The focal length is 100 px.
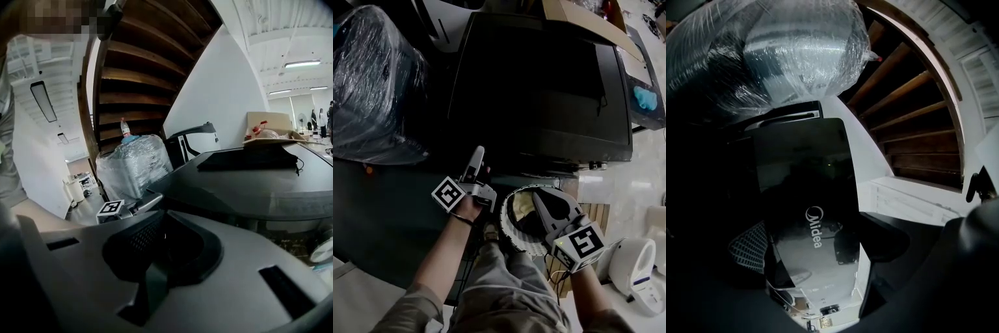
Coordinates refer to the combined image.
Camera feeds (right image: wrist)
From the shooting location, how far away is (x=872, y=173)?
1783mm

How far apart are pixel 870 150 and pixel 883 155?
0.873 feet

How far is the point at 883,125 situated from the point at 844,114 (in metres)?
0.601

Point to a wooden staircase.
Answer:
(913, 123)

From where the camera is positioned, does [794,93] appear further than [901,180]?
No

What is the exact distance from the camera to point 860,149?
5.378ft

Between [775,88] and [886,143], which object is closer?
[775,88]

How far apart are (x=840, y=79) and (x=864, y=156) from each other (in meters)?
1.446

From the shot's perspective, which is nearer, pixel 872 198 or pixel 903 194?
pixel 903 194

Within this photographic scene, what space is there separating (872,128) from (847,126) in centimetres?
39.1

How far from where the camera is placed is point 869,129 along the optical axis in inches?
62.49

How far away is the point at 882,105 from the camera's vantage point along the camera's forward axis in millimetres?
1090

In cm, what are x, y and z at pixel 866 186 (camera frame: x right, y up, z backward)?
(99.7, -58.9, -281.2)

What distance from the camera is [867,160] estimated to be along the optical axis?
1.709 metres

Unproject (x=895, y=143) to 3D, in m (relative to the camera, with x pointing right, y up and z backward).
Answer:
(1.011, 0.361, -1.465)

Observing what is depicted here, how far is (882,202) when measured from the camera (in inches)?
91.11

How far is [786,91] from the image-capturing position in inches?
13.26

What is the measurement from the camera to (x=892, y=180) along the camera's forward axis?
1758 mm
